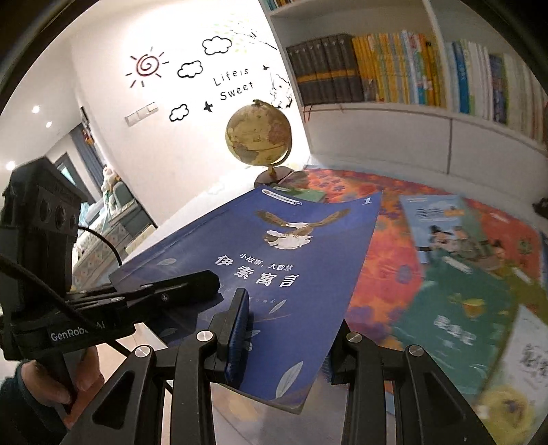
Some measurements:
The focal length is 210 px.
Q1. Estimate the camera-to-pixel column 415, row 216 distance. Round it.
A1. 35 cm

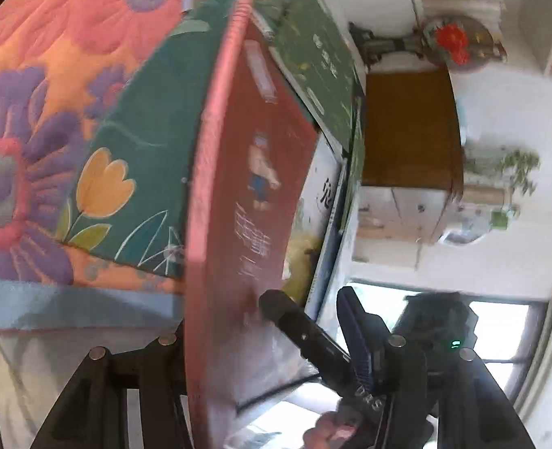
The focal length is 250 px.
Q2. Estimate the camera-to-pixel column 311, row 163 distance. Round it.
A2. 24 cm

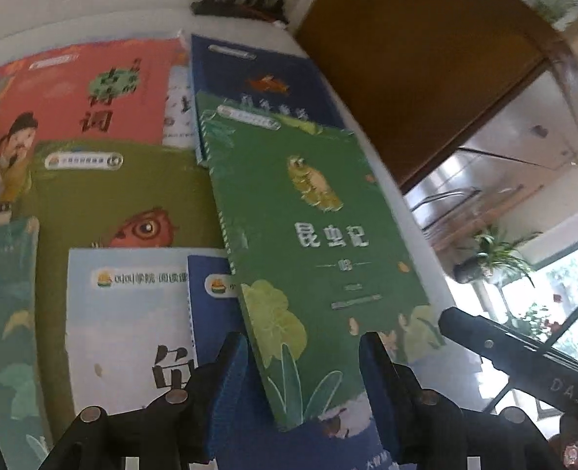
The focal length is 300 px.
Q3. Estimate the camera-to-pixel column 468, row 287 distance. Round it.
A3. 143 cm

